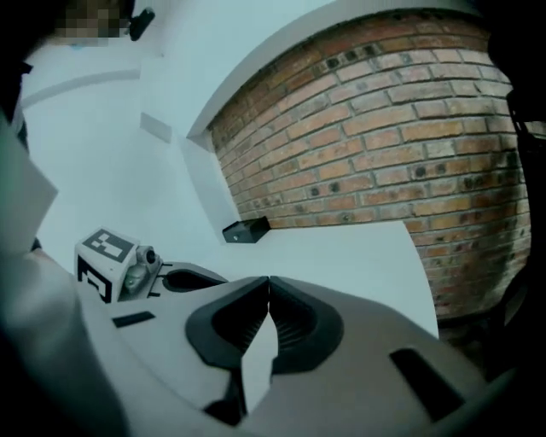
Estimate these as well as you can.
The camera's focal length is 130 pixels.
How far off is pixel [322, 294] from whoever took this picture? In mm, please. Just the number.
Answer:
75
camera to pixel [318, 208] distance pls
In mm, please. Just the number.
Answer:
496
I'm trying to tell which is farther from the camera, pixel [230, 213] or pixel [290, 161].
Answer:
pixel [230, 213]
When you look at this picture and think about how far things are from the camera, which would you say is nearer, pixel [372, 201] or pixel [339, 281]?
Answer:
pixel [339, 281]
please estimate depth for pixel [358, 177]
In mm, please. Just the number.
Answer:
369
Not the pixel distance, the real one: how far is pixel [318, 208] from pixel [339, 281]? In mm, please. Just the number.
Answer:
304
